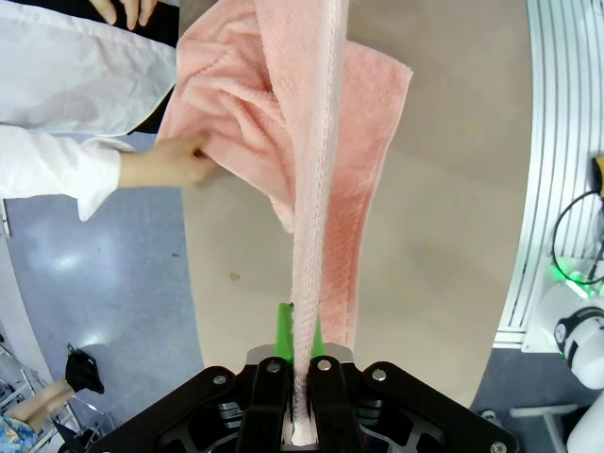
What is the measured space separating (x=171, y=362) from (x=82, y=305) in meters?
0.845

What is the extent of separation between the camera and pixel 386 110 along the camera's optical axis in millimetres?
471

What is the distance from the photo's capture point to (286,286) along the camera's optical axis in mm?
614

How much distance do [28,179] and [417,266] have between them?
599mm

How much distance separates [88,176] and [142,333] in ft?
6.323

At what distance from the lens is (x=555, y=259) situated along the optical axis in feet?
1.909

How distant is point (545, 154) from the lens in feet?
1.801

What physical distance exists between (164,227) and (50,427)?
3.158 meters

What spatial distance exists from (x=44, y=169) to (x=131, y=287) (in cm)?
176.7

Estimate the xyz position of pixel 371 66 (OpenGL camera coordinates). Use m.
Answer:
(0.103, 0.243, -0.457)

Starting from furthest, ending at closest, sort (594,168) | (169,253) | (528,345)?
(169,253) > (528,345) > (594,168)

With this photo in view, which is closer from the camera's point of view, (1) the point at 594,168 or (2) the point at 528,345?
(1) the point at 594,168

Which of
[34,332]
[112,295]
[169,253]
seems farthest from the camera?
[34,332]

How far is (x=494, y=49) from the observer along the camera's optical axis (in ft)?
1.344

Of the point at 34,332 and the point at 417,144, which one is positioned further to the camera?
the point at 34,332

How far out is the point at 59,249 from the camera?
206.3 centimetres

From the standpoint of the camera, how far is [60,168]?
1.274ft

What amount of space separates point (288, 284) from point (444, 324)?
0.949 ft

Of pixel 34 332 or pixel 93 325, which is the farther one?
pixel 34 332

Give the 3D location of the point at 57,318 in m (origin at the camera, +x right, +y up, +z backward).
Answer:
(-2.085, -0.740, -2.345)

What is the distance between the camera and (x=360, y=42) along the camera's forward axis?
463 mm

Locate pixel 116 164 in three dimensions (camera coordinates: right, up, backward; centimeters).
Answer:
(-26.8, 9.8, -44.3)

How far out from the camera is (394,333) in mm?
585
